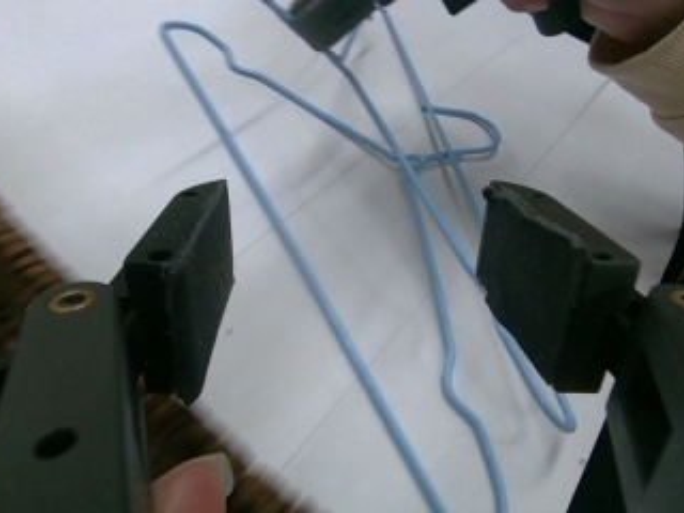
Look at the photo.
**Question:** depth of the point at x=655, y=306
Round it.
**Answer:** 7 centimetres

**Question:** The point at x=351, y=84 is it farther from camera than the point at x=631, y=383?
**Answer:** yes

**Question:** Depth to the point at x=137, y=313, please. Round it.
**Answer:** 8 centimetres

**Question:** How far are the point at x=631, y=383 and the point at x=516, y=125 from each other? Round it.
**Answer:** 34 centimetres

